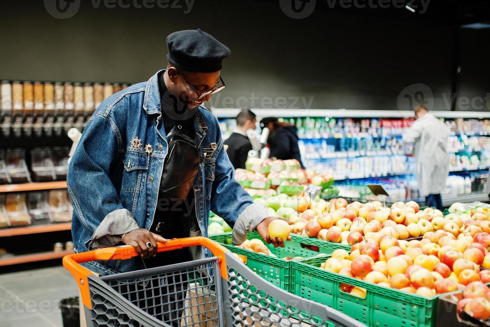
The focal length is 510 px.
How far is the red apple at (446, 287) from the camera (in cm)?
183.6
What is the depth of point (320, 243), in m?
2.72
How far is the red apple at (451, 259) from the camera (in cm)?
210.0
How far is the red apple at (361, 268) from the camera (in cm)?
212.5
